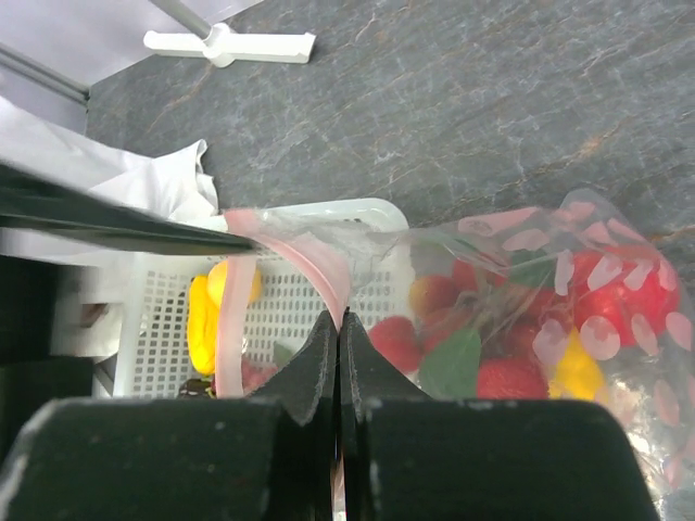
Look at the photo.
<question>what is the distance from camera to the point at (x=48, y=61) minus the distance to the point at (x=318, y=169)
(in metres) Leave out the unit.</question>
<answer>0.274</answer>
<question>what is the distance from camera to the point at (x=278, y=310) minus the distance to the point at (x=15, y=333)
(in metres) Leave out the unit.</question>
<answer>0.323</answer>
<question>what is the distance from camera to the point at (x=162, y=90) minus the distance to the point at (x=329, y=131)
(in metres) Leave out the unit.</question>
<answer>0.187</answer>
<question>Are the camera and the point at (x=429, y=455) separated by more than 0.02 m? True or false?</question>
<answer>true</answer>
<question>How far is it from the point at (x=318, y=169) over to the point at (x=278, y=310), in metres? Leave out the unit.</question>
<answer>0.181</answer>
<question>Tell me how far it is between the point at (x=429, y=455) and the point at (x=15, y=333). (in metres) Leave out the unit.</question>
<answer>0.220</answer>
